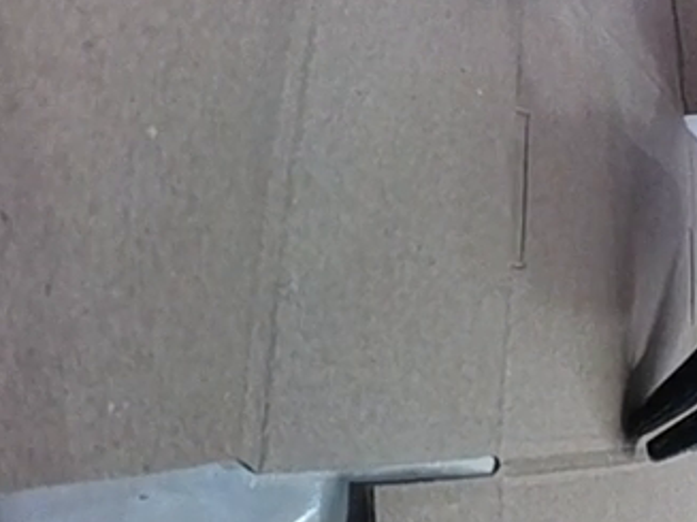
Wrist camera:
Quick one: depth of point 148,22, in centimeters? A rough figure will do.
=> 8
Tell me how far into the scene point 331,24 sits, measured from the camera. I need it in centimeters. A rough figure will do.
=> 10
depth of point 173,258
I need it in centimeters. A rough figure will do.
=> 8
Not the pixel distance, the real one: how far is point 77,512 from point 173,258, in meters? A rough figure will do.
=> 0.03
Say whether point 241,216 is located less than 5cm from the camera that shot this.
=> no
